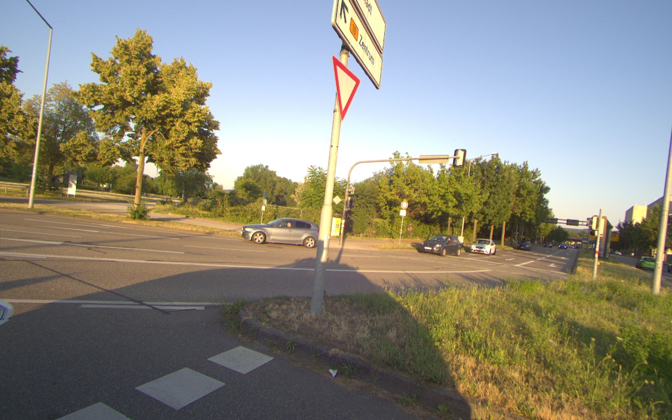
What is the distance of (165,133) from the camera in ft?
65.4

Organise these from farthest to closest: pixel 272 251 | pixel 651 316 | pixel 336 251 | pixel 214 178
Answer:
pixel 214 178 > pixel 336 251 > pixel 272 251 > pixel 651 316

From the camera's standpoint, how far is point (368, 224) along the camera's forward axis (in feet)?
117

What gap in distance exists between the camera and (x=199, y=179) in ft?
159

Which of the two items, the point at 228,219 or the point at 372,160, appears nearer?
the point at 372,160

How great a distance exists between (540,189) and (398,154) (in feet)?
113

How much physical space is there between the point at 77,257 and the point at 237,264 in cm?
364

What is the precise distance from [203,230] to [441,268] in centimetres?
1328

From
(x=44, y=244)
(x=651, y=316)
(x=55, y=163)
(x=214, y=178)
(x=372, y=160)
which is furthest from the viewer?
(x=214, y=178)

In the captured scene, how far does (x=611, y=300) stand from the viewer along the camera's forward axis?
938cm

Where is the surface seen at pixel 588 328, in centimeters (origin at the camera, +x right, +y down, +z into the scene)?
(417, 175, 573)

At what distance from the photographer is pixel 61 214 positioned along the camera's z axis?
1780 centimetres

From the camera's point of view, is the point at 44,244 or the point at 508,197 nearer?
the point at 44,244

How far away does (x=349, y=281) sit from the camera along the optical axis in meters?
9.05

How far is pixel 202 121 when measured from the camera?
19455 mm

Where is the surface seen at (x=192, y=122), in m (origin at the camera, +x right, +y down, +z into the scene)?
(-7.88, -5.06, 18.75)

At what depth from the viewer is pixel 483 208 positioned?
134ft

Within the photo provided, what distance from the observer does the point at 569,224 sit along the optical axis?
74.4 m

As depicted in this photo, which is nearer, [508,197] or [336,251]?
[336,251]

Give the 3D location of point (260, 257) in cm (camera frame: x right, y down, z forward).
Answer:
(-268, 127, 1209)

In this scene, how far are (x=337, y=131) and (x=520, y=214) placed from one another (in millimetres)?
57007

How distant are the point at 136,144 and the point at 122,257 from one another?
49.5ft

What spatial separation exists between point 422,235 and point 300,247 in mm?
26847
